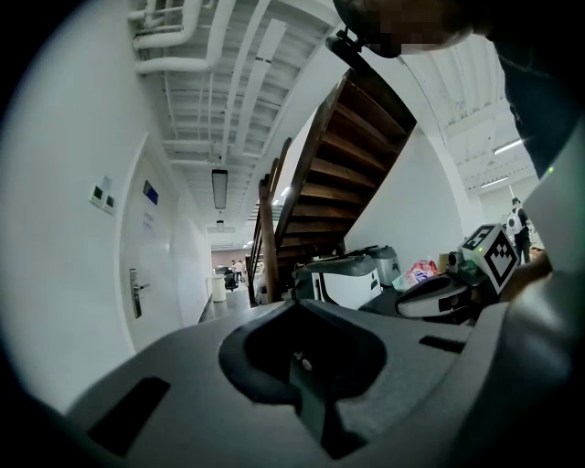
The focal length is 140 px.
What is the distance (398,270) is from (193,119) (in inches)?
113.88

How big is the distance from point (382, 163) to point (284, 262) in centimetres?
213.3

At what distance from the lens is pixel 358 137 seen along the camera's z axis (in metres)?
1.22

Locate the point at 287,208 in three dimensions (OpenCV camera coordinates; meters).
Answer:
(-0.071, -0.276, 1.581)

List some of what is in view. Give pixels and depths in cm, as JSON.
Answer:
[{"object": "dark wooden staircase", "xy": [347, 156], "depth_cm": 132.8}]

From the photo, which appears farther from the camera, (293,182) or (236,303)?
(236,303)

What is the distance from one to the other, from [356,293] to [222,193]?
7.440 feet

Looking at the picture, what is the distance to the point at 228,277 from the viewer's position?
5.44 m

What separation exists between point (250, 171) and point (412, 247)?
2699 millimetres

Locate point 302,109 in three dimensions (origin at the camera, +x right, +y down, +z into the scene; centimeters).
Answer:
(7.6, -111.0, 99.4)

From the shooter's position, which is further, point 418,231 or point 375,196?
point 375,196

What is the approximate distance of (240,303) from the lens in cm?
344.1

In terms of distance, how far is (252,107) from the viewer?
34.89 inches

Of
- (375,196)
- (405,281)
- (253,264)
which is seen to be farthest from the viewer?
(253,264)

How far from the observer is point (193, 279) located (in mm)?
2285

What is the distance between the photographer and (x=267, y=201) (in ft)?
6.64

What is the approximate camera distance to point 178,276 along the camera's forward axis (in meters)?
1.52

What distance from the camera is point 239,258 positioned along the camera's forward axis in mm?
5607
